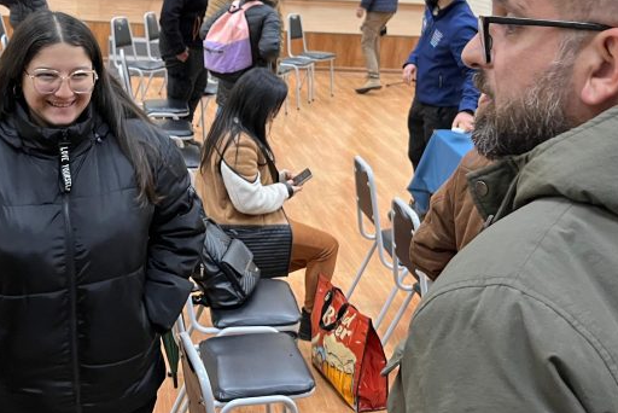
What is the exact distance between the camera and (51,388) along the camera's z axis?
5.53 feet

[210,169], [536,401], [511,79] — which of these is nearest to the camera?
[536,401]

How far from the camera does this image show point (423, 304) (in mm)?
692

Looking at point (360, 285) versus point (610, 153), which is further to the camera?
point (360, 285)

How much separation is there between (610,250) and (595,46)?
25 centimetres

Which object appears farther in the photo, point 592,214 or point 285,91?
point 285,91

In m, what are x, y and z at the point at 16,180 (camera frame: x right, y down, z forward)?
(-0.66, -0.06, 1.61)

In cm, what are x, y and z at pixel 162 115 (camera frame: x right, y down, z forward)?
(-102, -63, 505)

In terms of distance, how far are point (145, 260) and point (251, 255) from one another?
1.02 meters

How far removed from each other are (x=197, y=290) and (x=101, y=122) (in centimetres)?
132

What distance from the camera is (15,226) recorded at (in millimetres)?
1586

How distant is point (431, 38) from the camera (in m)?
4.25

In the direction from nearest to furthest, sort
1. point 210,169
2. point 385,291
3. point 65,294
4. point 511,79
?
point 511,79, point 65,294, point 210,169, point 385,291

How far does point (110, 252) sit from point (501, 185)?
105 centimetres

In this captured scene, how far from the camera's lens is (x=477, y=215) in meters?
1.84

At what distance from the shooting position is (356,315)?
9.47 ft

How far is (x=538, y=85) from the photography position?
84 cm

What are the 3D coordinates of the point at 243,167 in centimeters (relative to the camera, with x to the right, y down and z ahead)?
(-26, -15, 289)

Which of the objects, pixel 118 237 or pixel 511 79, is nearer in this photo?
pixel 511 79

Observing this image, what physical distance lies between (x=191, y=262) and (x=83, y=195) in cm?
37

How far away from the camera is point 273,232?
301cm

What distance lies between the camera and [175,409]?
270cm

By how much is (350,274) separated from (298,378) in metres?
1.78
